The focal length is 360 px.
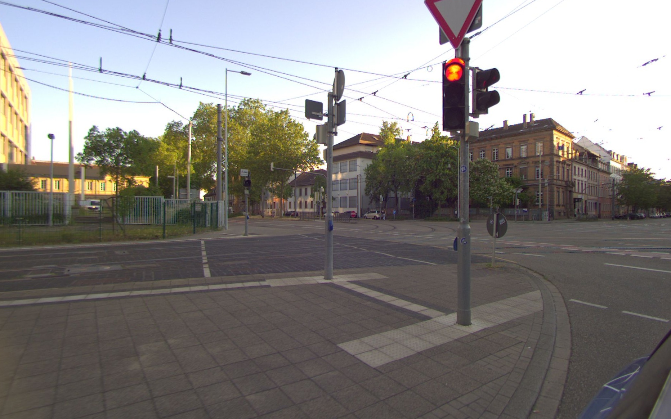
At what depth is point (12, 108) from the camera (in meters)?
47.3

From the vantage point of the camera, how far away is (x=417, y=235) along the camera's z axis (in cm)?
1894

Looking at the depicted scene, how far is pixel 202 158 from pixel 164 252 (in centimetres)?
5583

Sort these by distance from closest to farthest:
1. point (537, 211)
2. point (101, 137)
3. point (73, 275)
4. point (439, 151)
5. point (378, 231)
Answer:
point (73, 275) < point (101, 137) < point (378, 231) < point (439, 151) < point (537, 211)

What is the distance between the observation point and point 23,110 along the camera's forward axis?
55031 mm

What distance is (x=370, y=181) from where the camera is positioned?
2308 inches

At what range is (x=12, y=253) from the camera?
10.6 metres

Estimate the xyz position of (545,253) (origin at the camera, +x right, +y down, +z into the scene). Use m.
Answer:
(6.16, 1.26, 10.63)

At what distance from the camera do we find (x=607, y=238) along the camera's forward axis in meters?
16.9

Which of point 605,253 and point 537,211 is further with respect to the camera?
point 537,211

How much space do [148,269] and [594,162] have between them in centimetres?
9615

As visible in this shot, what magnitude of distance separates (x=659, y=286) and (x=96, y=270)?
1119cm

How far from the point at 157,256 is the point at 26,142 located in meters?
68.6

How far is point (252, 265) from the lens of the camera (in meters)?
8.40

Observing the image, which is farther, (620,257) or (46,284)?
(620,257)

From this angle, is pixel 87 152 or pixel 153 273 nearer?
pixel 153 273

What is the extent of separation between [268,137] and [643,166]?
83.0 meters

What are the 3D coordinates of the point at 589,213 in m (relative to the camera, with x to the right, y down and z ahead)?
(45.87, 0.75, 65.55)

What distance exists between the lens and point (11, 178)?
89.5 feet

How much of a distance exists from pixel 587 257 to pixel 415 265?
18.4ft

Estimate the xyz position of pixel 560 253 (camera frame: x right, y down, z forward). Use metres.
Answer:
(6.80, 1.29, 10.95)

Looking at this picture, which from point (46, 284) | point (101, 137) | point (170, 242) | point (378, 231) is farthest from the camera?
point (378, 231)

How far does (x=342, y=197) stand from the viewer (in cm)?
7874
